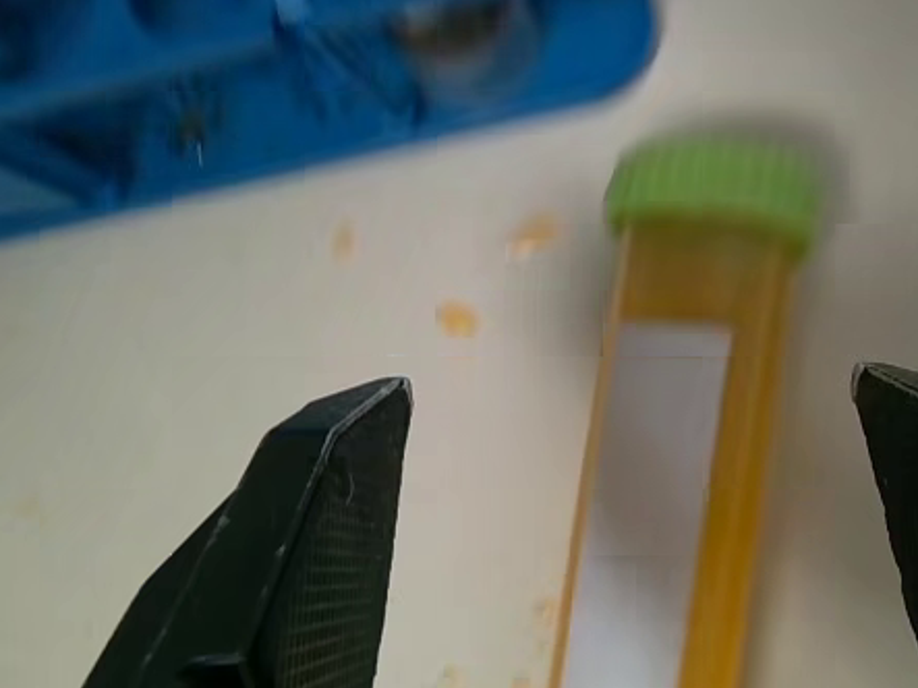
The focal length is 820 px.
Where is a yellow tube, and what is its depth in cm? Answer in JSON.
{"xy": [715, 214], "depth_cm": 12.4}
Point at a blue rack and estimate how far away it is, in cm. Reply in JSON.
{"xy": [102, 63], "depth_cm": 13.8}
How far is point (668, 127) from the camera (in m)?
0.155
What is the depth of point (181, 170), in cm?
17.7
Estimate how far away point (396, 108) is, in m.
0.163
